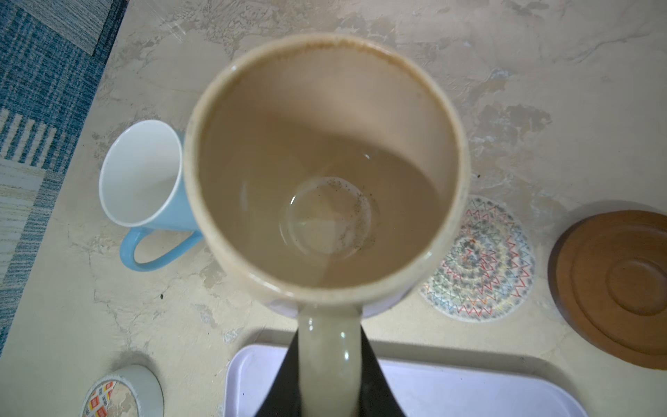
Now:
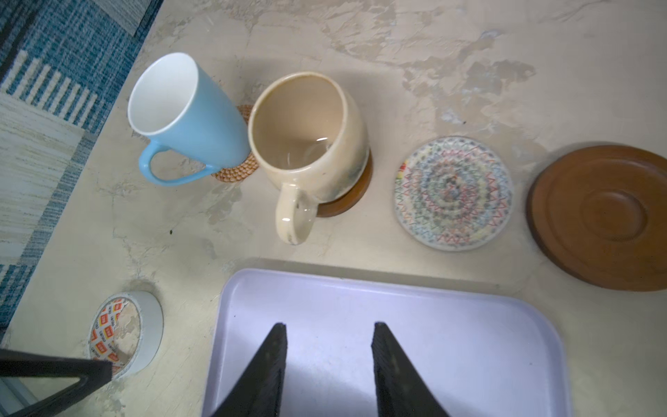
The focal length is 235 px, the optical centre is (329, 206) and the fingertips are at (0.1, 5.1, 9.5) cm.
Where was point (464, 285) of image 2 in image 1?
[488, 359]
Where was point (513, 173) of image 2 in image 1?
[533, 234]
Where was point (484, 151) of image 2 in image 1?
[502, 212]
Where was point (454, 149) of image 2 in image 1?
[470, 209]
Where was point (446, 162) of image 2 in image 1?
[463, 223]
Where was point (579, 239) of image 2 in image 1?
[606, 312]
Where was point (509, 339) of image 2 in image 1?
out of view
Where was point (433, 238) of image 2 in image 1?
[454, 309]
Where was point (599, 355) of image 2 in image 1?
out of view
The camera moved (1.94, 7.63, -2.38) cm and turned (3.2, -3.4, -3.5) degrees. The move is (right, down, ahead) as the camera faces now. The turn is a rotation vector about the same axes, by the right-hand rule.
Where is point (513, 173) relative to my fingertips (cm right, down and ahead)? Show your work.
Match in image 1: (533, 234)
Lens distortion: small
Corrected for the turn = (533, 234) rotated by (-3.2, 3.4, 3.5) degrees = (558, 263)
Parallax in y = 263 - 173 = 90 px
Pixels from centre = 263 - 206 = 57 px
Depth = (focal length * move down - pixels from centre * move ahead) / parallax = (235 * 7.63 - 57 * (-2.38)) / 90 = (1793.05 - (-135.66)) / 90 = 1928.71 / 90 = 21.4 cm
Right of the camera ≈ 16.8 cm
Down from the camera ≈ -2.8 cm
From the fingertips = (right, down, depth) - fingertips = (16.8, -2.8, 21.4) - (0.1, 5.1, 9.5) = (16.7, -7.9, 11.9) cm
Between the fingers? no
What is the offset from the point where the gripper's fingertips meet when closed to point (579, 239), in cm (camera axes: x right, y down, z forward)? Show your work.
Match in image 1: (606, 312)
Lens distortion: small
Corrected for the turn = (606, 312) rotated by (-3.2, 3.4, 3.5) degrees = (643, 357)
Parallax in y = 357 - 239 = 118 px
Pixels from centre = 357 - 206 = 151 px
Depth = (focal length * move down - pixels from centre * move ahead) / parallax = (235 * 7.63 - 151 * (-2.38)) / 118 = (1793.05 - (-359.38)) / 118 = 2152.43 / 118 = 18.2 cm
Right of the camera ≈ 19.5 cm
Down from the camera ≈ 2.4 cm
From the fingertips = (right, down, depth) - fingertips = (19.5, 2.4, 18.2) - (0.1, 5.1, 9.5) = (19.4, -2.7, 8.7) cm
Between the fingers? no
